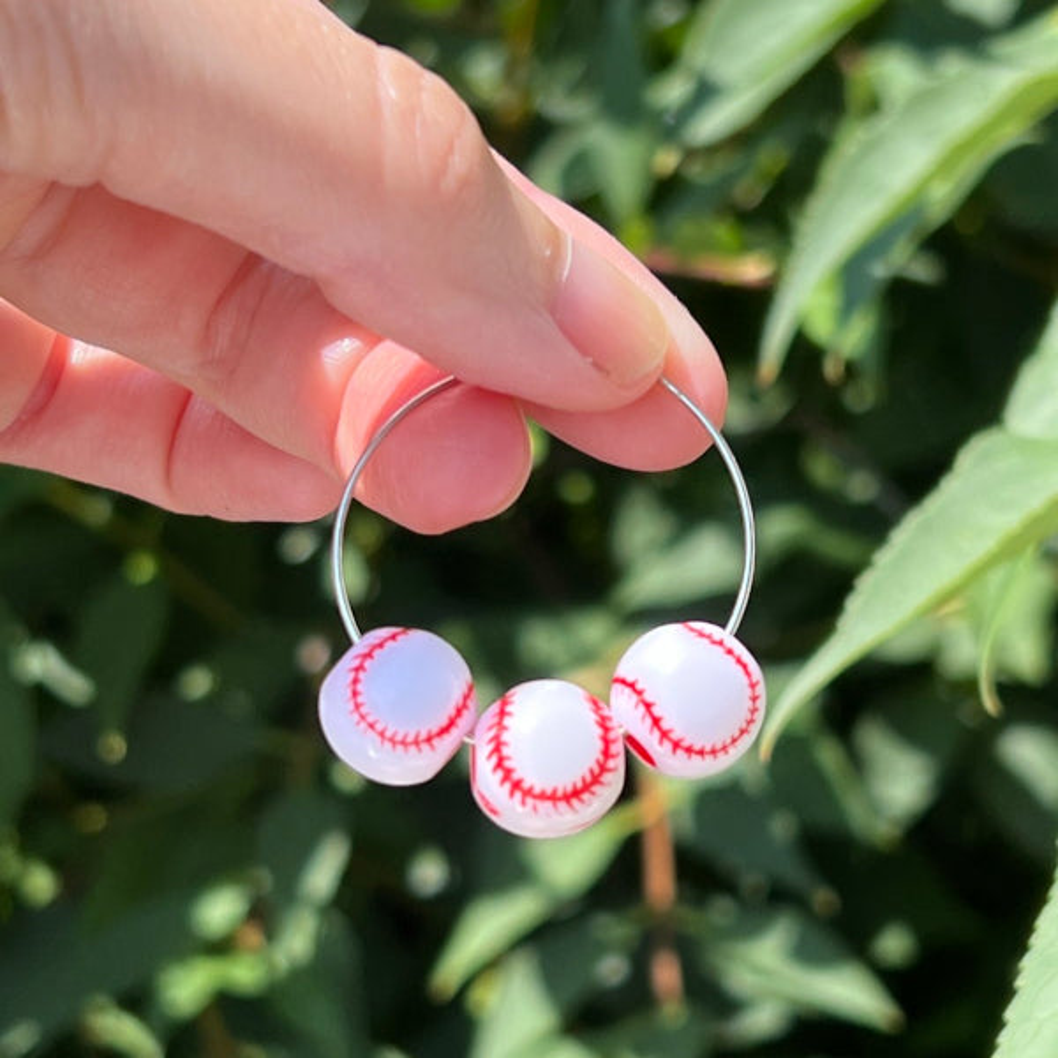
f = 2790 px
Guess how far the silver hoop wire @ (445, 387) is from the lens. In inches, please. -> 8.8 inches
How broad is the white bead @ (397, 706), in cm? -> 1.2 centimetres
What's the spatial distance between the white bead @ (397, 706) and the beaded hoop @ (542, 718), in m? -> 0.011 metres
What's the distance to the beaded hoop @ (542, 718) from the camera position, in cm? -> 21.0 centimetres
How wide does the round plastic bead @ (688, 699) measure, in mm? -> 12 millimetres
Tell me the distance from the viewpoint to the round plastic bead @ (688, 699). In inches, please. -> 8.3 inches
